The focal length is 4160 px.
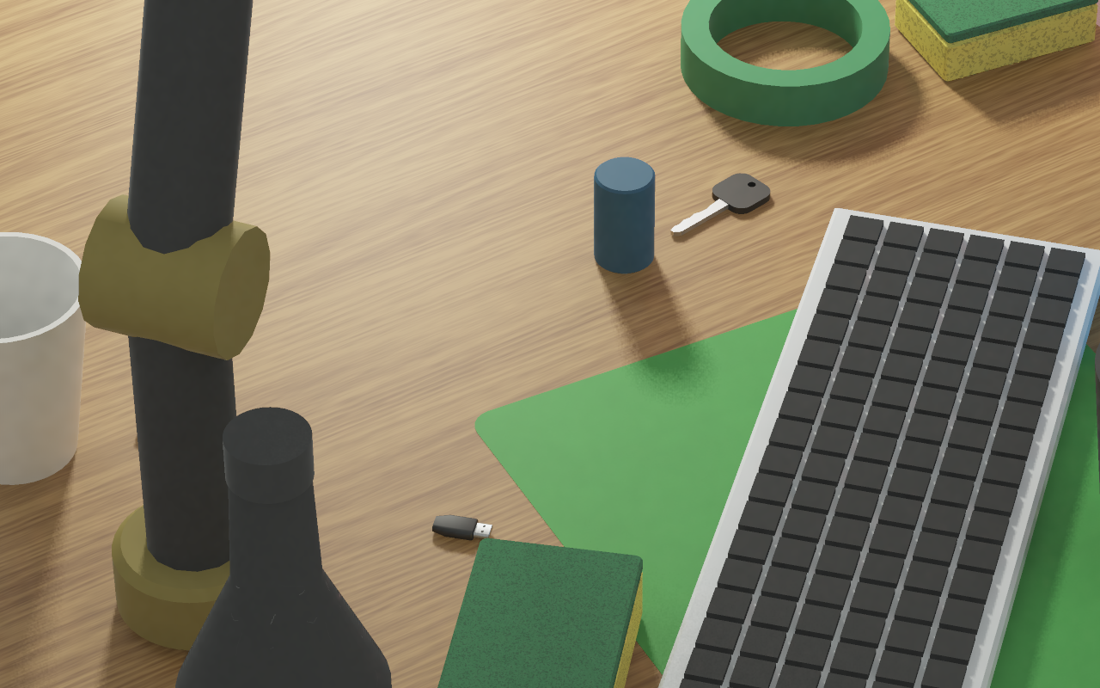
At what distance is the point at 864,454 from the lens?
1812mm

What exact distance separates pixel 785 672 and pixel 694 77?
0.429 meters

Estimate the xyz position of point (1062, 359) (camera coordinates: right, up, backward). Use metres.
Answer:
(0.230, -0.007, -1.866)

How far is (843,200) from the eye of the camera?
6.500 ft

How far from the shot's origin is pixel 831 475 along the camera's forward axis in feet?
5.910

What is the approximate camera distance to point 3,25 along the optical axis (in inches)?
82.62

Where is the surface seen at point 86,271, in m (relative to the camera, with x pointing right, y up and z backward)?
(-0.183, 0.029, -1.639)

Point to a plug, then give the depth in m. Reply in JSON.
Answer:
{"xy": [461, 527], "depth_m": 1.794}

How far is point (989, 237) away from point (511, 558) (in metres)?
0.324

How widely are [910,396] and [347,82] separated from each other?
14.61 inches

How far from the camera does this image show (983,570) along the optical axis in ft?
5.759

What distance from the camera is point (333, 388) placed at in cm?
187.6

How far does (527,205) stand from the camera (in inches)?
77.94

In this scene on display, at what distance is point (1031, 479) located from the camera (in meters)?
1.803

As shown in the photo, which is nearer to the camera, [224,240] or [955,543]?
[224,240]

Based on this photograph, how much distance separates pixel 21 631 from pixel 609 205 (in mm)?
351

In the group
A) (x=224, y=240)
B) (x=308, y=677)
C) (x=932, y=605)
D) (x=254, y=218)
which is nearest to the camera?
(x=308, y=677)

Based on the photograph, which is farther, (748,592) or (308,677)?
(748,592)

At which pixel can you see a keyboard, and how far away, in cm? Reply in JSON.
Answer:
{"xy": [894, 463], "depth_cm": 181.2}
